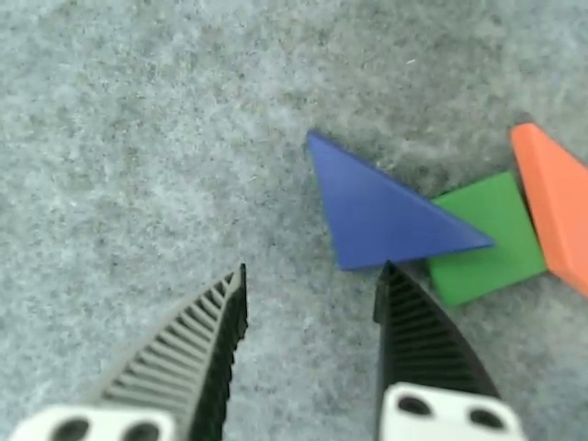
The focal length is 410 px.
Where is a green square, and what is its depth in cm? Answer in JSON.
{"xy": [491, 204], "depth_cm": 13.6}
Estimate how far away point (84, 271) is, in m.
0.15
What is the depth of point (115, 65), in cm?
14.7
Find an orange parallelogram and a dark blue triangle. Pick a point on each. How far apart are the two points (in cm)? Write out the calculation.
Orange parallelogram: at (554, 176), depth ~ 13.1 cm
Dark blue triangle: at (380, 220), depth ~ 13.2 cm
Difference across the image ~ 5.6 cm
Depth difference = 13.2 - 13.1 = 0.1 cm
Total distance = sqrt(difference across the image**2 + depth difference**2) = sqrt(5.6**2 + 0.1**2) = 5.6 cm
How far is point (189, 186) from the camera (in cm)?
14.9
